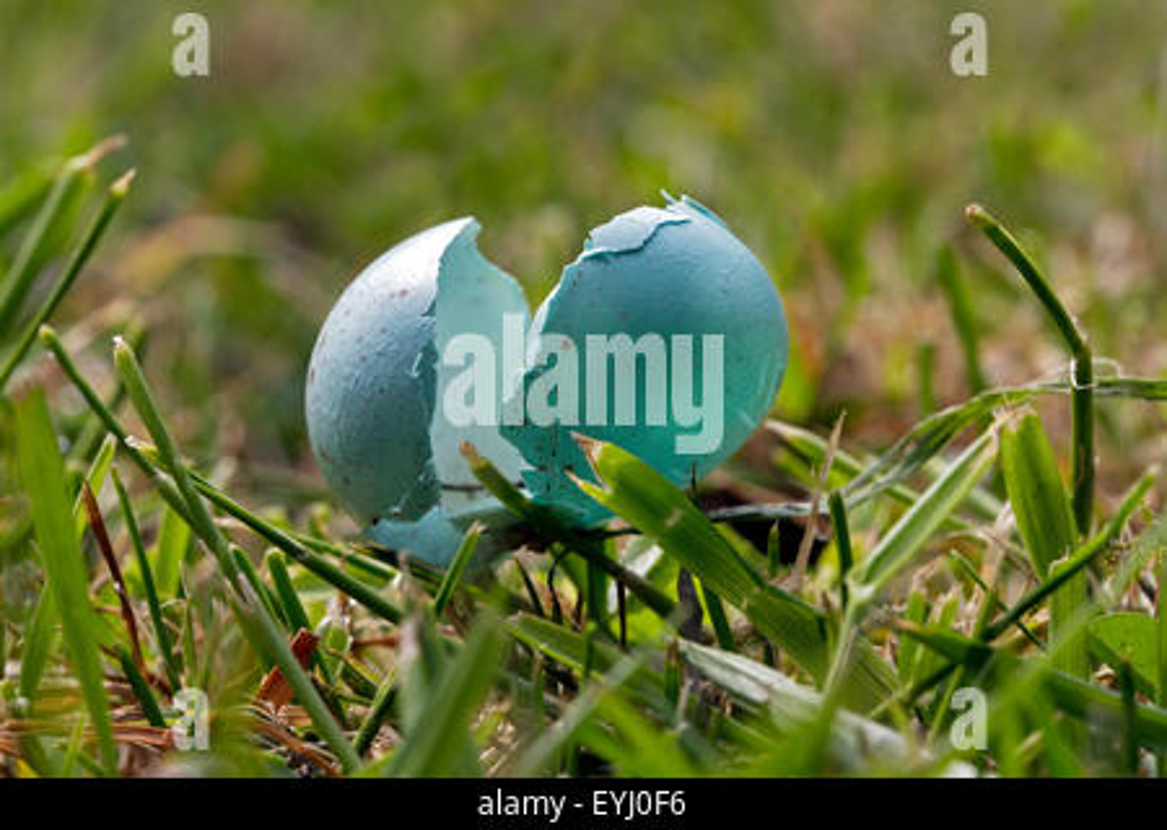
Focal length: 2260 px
the grass blade at (63,561) depth estimate - 5 inches.
